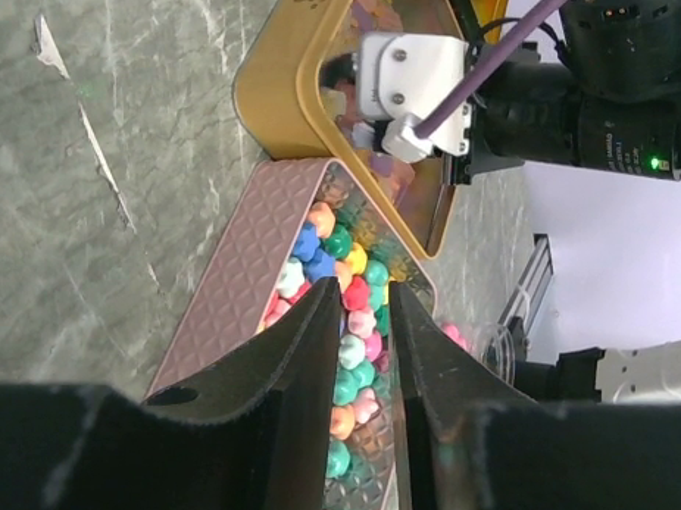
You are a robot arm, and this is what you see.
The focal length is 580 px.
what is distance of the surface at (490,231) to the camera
67.2 centimetres.

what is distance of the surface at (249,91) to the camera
31.7 centimetres.

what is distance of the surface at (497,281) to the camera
70.0 centimetres.

